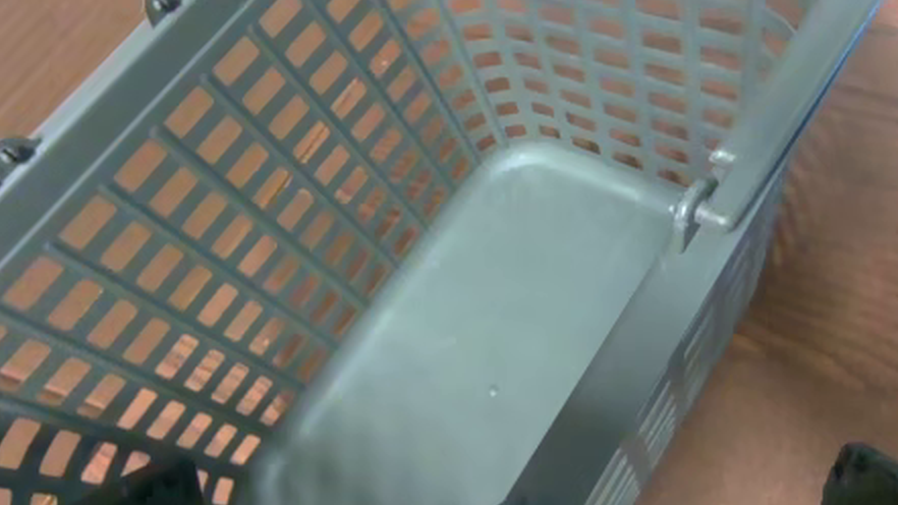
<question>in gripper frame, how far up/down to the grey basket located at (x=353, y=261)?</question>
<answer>down 5.6 in</answer>
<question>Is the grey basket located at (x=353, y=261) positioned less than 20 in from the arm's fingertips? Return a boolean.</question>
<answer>true</answer>
